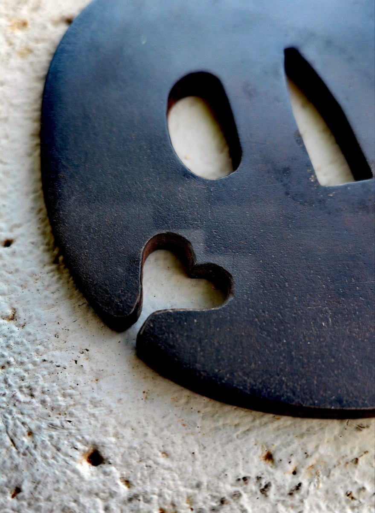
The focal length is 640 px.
Input: What distance separates the oval cutout near (203, 126) from the camera? A rough figure will do.
Output: Looks like 0.10 meters.
Input: Estimate how far from the lens the spot at pixel (315, 70) is. A rough figure will do.
Output: That's 0.10 meters.
Input: Find the depth of the spot at pixel (318, 247). A rough figure will do.
Output: Depth: 0.08 meters.
Input: If I'm looking through this camera, how far away is the spot at pixel (194, 10)? A rough figure will do.
Output: It's 0.10 meters away.
Input: From where this photo was taken, how far away is the spot at pixel (17, 115)? A rough figure will do.
Output: Somewhere near 0.09 meters.
Input: Find the real distance, not the image one, between the oval cutout near (203, 126) and the spot at pixel (17, 115). A rough figure will do.
Output: roughly 0.03 meters
